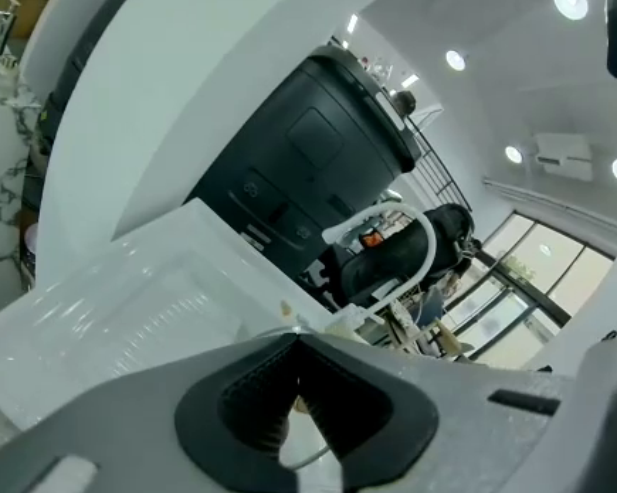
How far does pixel (491, 170) sit from pixel (379, 176) (m)? Leave out the unit. 7.10
what depth is pixel (450, 313) at
Give it in m. Leave out the unit. 4.99
Does pixel (491, 170) lie beyond 10 m of the camera? Return a boolean. false
What's the depth of pixel (379, 176) in this frame (m)? Leave out the unit. 0.71
What's the depth of pixel (270, 111) in this frame (m)? Leave out the unit. 0.56
I'm trying to tell which is farther from the camera, pixel (376, 47) or pixel (353, 75). pixel (376, 47)
How far is pixel (149, 204) from where the picture was taken (m)? Leave out the unit. 0.34
